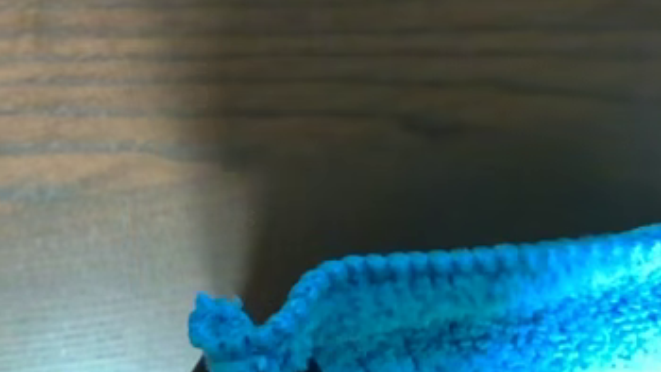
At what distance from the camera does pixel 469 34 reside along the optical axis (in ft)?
0.912

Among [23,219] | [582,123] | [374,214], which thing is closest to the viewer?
[23,219]

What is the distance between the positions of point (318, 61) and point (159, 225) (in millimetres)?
96

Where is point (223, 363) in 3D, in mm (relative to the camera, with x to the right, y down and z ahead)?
(-14, 23, 81)

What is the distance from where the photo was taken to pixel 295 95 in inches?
10.25

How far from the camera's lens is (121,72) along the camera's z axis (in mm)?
245

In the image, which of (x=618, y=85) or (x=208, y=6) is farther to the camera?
(x=618, y=85)

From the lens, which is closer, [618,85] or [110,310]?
[110,310]

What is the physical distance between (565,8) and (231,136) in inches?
6.41

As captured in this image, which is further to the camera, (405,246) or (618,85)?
(618,85)

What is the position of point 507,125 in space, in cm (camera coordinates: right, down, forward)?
(7.6, -2.7, 28.0)

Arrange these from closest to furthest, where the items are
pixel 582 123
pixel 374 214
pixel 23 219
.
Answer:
pixel 23 219
pixel 374 214
pixel 582 123

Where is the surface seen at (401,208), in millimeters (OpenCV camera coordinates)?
(29, 9, 269)

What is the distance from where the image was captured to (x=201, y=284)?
0.819ft

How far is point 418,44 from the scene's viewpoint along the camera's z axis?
273 mm

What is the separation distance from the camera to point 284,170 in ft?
0.848

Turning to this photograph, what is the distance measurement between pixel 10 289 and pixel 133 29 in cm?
11.7

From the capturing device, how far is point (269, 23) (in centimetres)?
25.9

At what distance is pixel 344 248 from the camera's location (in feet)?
0.864

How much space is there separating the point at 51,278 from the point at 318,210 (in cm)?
11.2

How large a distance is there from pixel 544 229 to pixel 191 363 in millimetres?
162

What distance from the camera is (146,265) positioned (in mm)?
245

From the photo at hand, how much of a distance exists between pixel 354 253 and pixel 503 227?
0.219 feet
